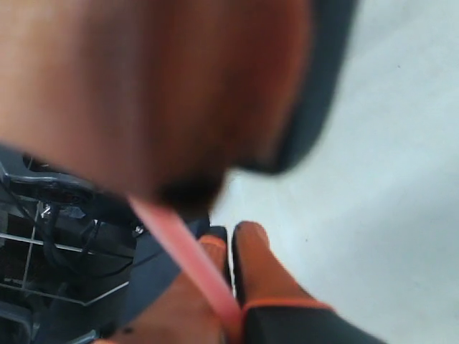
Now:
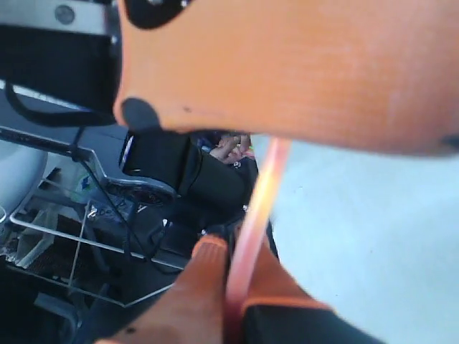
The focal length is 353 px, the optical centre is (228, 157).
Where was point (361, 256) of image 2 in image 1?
[293, 241]
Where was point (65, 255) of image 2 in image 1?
[20, 256]
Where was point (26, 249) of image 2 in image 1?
out of view
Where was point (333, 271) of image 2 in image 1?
hidden
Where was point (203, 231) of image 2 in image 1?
[137, 228]
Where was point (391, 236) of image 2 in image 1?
[321, 218]
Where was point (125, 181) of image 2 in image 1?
[30, 179]
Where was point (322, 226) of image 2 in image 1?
[256, 213]
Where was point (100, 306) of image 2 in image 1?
[58, 306]
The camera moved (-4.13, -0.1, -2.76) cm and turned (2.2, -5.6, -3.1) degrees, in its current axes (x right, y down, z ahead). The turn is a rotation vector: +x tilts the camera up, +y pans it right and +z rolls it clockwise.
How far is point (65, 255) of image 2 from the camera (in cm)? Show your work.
Match in image 1: (20, 256)
Lens distortion: small
Without the rotation = (20, 256) rotated by (-2.2, 5.6, 3.1) degrees = (57, 255)
Parallax in x = 57 − 65 = -8 px, too small to triangulate
Depth by eye ≈ 202.9 cm
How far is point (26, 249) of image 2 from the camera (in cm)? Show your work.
Match in image 1: out of view, so can't triangulate
Depth by eye ≈ 214.0 cm
